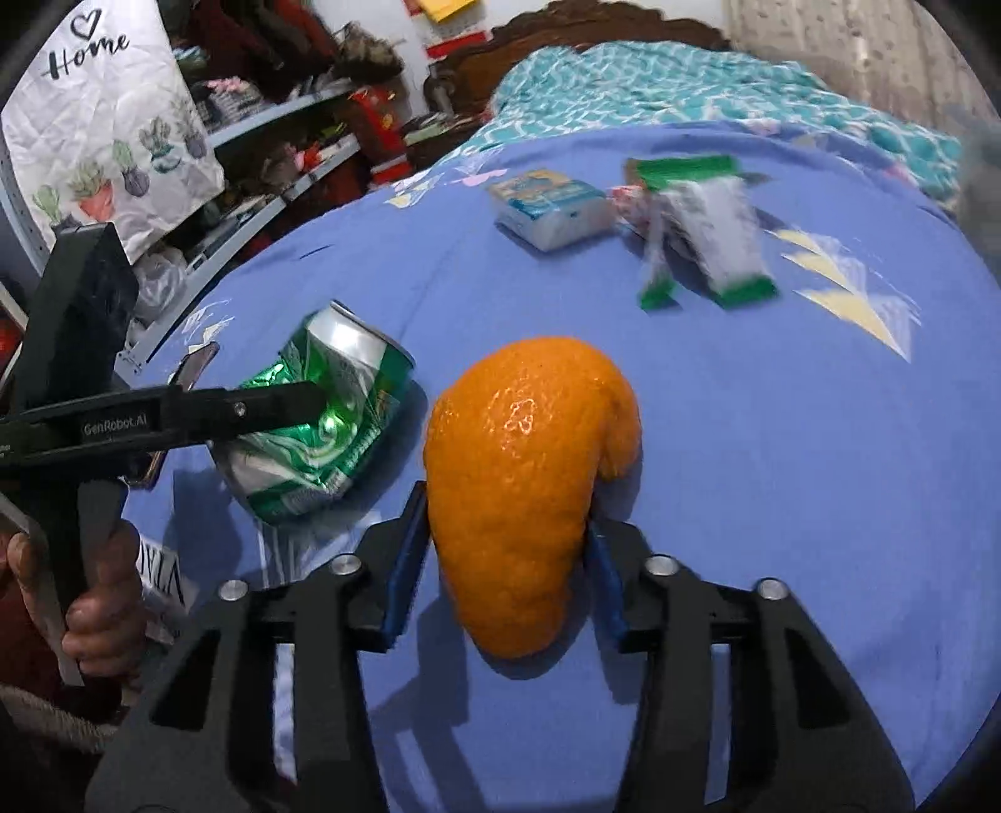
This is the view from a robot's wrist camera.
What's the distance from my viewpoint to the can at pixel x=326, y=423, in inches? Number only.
5.8
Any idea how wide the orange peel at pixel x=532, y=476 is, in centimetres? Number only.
4.7
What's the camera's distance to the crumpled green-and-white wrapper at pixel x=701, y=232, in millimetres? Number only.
167
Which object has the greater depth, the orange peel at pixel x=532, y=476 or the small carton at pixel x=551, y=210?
small carton
